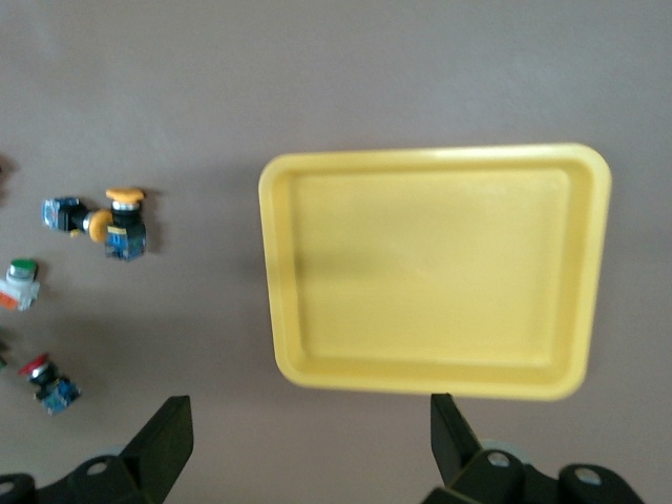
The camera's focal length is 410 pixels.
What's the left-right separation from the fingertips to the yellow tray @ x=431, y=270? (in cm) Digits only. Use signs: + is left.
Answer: -11.4
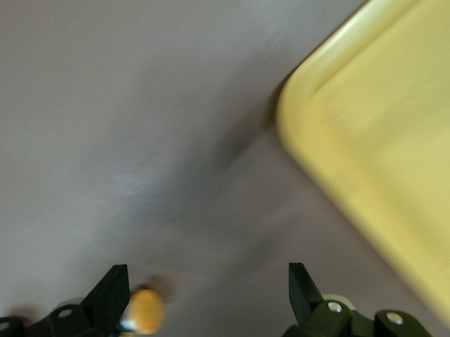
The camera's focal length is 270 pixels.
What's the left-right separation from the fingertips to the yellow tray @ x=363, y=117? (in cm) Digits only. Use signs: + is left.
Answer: -10.7
